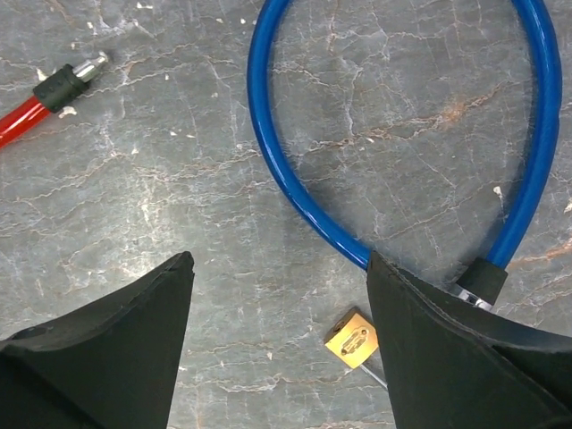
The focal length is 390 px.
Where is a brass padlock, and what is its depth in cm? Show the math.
Pixel: (352, 335)
Opposite edges: (337, 323), (369, 355)
Apparent span = √((369 − 337)² + (355 − 323)²) = 45 px
Actual span ≈ 2.8 cm
Depth = focal length × actual span ÷ apparent span = 390 × 2.8 ÷ 45 = 24.3 cm
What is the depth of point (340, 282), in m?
0.25
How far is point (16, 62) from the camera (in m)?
0.23
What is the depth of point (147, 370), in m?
0.10
